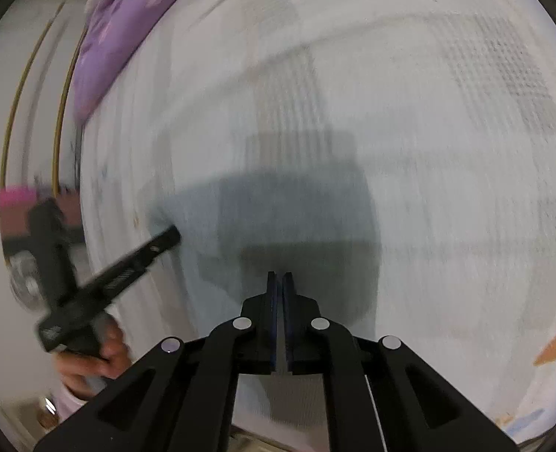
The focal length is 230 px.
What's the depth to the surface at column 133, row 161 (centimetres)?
Around 31.2 centimeters.
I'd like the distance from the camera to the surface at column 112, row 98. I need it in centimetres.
Maybe 37.2 centimeters.
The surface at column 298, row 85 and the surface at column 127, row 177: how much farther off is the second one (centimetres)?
Estimated 17.2 centimeters.
